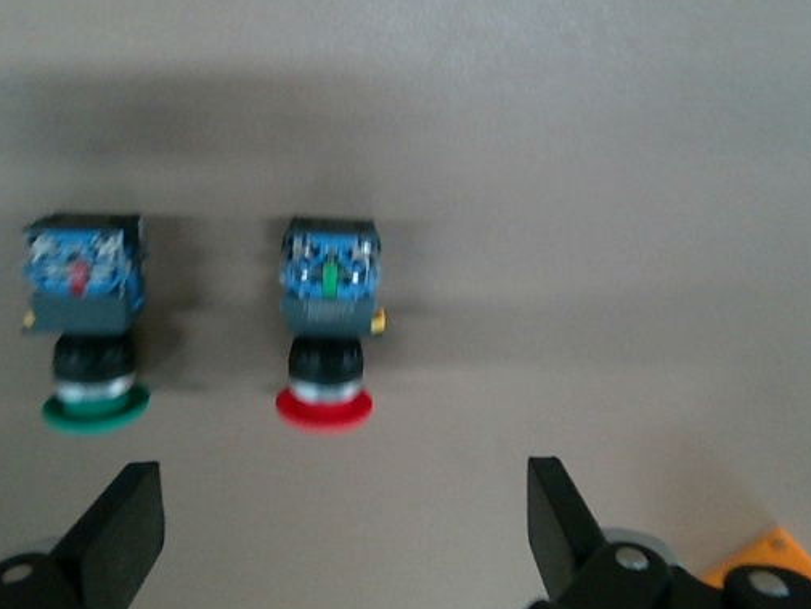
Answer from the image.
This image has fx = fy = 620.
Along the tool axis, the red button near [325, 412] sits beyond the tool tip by 7.8 cm.
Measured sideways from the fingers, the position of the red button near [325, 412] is 1.2 cm left.
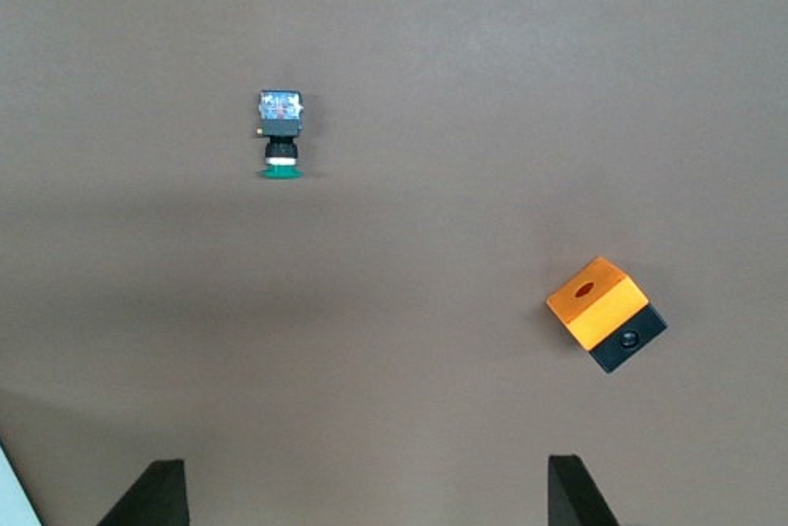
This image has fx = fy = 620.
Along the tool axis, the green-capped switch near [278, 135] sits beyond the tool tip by 40.5 cm.
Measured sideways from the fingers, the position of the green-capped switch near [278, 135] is 10.2 cm left.
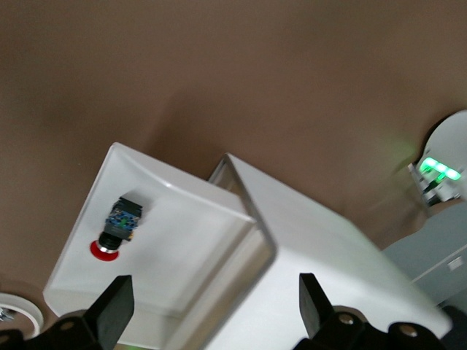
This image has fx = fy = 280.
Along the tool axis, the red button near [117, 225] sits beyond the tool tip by 18.2 cm.
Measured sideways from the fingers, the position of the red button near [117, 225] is 13.3 cm left.
